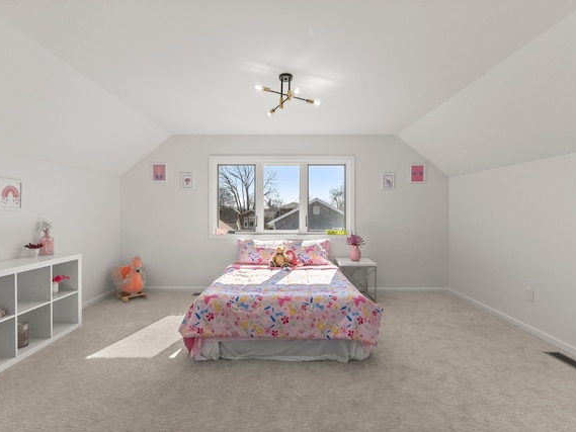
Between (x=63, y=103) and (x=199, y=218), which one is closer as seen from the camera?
(x=63, y=103)

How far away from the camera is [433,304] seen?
4127 mm

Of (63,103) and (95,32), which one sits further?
(63,103)

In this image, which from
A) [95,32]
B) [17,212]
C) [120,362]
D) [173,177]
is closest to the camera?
[95,32]

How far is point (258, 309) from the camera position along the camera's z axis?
2559mm

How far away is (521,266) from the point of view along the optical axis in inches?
131

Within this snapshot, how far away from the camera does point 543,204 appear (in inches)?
120

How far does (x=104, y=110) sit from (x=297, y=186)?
271 cm

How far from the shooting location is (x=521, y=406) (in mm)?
1982

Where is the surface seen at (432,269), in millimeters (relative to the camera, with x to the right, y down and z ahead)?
(2151, 798, 4723)

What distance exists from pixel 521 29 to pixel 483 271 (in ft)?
9.37

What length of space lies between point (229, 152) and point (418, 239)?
3.11 m

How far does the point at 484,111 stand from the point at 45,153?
172 inches

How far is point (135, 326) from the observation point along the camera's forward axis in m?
3.27

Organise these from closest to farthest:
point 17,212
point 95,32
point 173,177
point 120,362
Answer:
point 95,32
point 120,362
point 17,212
point 173,177

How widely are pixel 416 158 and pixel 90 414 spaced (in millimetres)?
4669

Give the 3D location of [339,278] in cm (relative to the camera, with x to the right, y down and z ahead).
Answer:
(55, 68, 339)

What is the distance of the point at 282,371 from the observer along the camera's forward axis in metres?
2.37

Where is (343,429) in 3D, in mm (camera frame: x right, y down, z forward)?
(309, 1191, 1756)

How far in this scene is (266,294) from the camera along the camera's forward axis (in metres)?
2.67

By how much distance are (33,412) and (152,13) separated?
2502 millimetres

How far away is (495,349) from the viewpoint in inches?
109

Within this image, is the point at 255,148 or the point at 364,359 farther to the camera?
the point at 255,148
